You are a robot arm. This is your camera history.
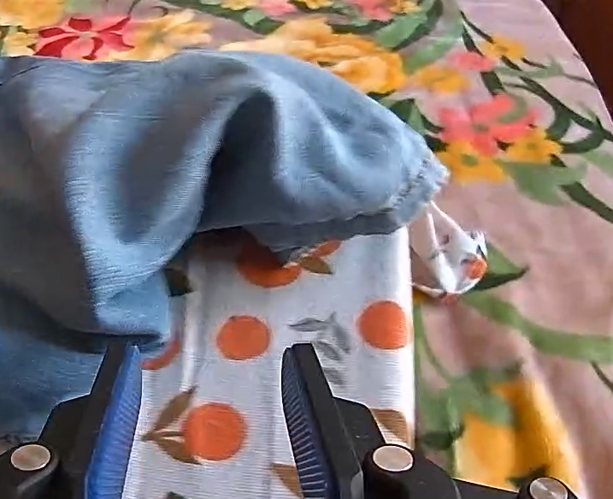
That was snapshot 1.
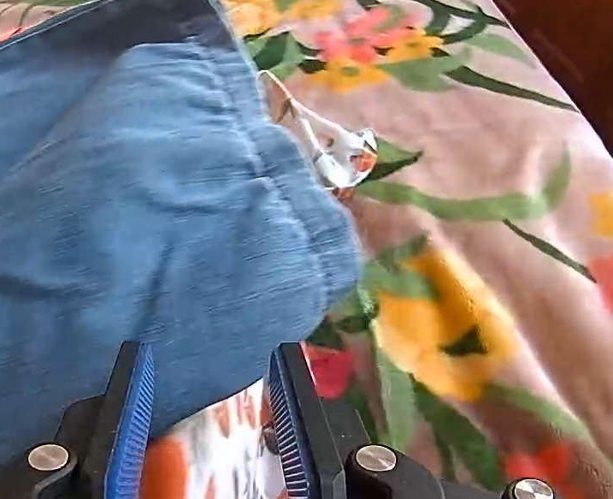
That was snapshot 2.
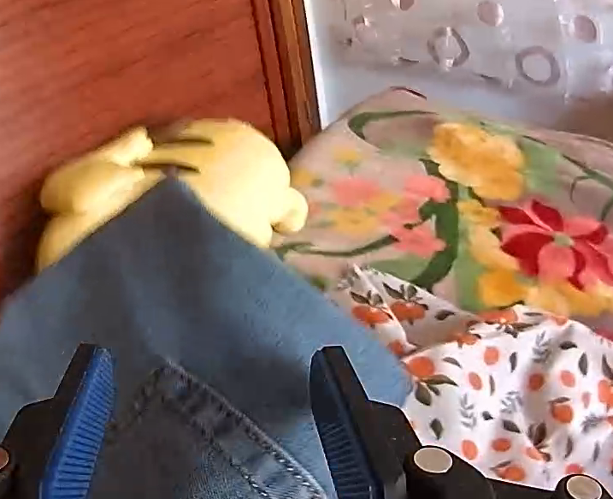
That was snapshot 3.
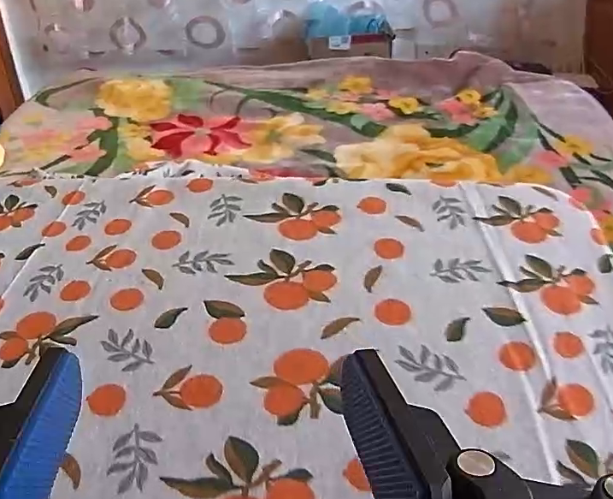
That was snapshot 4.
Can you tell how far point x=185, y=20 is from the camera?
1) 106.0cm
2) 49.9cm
1
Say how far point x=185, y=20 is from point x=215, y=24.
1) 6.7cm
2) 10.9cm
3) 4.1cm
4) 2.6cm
1
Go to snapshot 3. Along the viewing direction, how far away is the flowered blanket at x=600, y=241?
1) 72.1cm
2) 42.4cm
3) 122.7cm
1
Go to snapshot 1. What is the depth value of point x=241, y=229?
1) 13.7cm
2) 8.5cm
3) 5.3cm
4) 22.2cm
4
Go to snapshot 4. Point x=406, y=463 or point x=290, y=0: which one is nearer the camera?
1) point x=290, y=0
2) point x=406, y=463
2
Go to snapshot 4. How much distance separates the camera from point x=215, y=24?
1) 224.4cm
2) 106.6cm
2
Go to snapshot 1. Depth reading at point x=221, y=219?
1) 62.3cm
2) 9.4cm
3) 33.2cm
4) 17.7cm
4
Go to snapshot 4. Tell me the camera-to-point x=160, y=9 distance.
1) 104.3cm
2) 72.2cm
1
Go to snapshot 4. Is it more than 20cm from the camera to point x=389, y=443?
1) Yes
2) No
2
